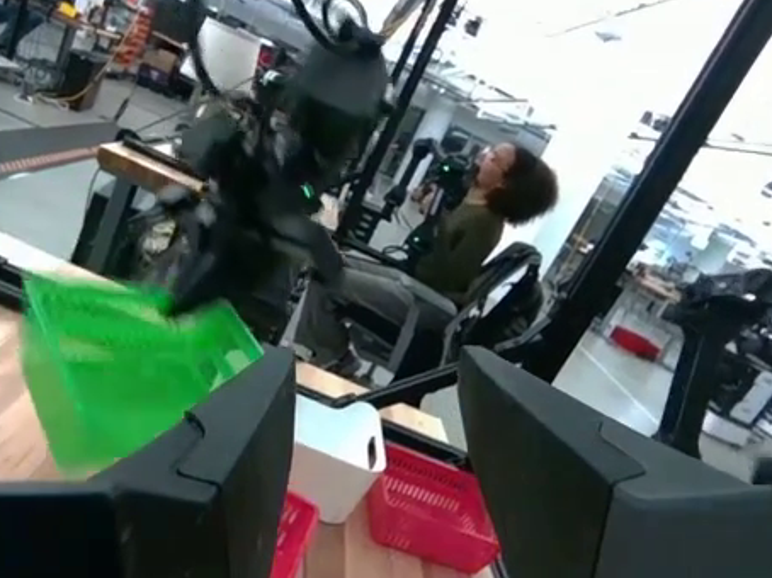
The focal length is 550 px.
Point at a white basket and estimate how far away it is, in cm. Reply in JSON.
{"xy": [337, 468], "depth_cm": 53.9}
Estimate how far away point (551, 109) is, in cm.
437.5
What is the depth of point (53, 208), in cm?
312.7
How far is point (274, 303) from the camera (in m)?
0.426
